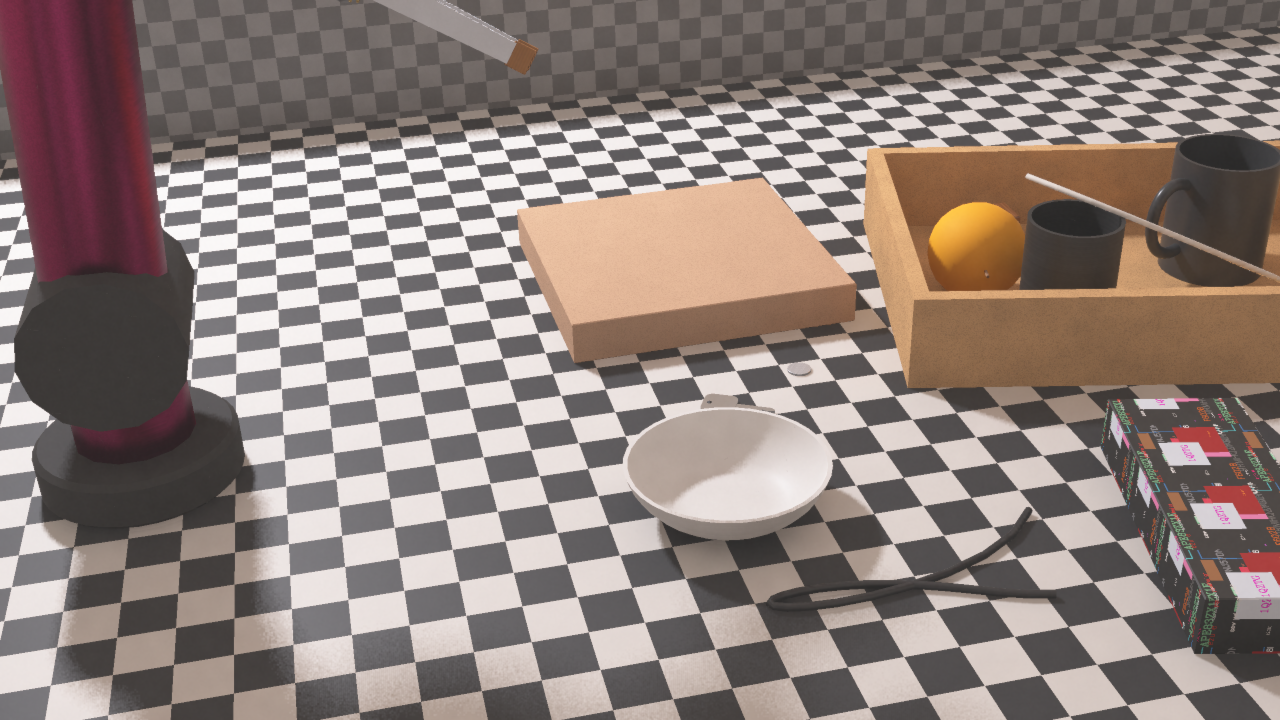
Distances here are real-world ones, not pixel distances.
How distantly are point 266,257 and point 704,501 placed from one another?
22.06 inches

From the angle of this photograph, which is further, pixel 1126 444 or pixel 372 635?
pixel 1126 444

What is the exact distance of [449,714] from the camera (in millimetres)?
829

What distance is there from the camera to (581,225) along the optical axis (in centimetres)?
131.5

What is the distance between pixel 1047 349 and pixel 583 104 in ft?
2.45

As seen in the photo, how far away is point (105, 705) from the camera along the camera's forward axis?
0.84m

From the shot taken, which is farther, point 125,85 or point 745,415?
point 745,415

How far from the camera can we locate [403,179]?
4.955ft

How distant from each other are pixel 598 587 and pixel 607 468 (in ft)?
0.44

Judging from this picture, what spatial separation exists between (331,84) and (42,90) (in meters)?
0.77

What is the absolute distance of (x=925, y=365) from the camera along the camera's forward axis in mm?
1114

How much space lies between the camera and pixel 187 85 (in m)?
1.59

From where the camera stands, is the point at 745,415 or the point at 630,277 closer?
the point at 745,415

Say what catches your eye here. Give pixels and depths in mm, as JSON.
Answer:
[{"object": "bowl", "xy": [727, 471], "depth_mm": 1025}, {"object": "mug", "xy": [1216, 208], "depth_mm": 1215}]

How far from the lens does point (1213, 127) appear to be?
5.163 ft

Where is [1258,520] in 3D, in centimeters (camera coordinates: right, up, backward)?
(37.3, -9.7, -89.8)

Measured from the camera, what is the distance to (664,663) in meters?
0.86

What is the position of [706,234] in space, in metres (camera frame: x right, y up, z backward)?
(0.058, 0.109, -1.292)
